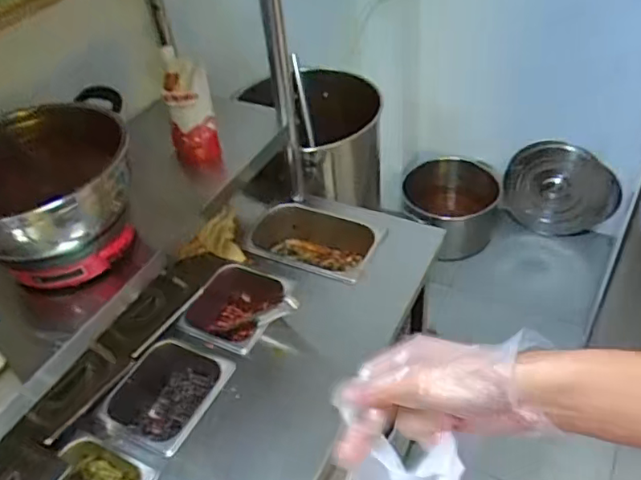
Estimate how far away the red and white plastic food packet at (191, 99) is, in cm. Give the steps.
Edges: (171, 45), (196, 169)
Real span ≈ 20.8 cm
Span in the image = √((196 − 171)² + (169 − 45)²) = 126 px
Focal length ≈ 570 px
Distance from the camera = focal length × real span ÷ span in the image = 570 × 20.8 ÷ 126 = 94.1 cm
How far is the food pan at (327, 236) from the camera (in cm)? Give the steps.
Edges: (257, 221), (371, 257)
Real span ≈ 23.7 cm
Span in the image = √((371 − 257)² + (257 − 221)²) = 120 px
Distance from the camera = focal length × real span ÷ span in the image = 570 × 23.7 ÷ 120 = 112.6 cm
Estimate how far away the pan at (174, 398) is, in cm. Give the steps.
Edges: (196, 348), (129, 440)
Real span ≈ 18.1 cm
Span in the image = √((196 − 129)² + (440 − 348)²) = 114 px
Distance from the camera = focal length × real span ÷ span in the image = 570 × 18.1 ÷ 114 = 90.5 cm
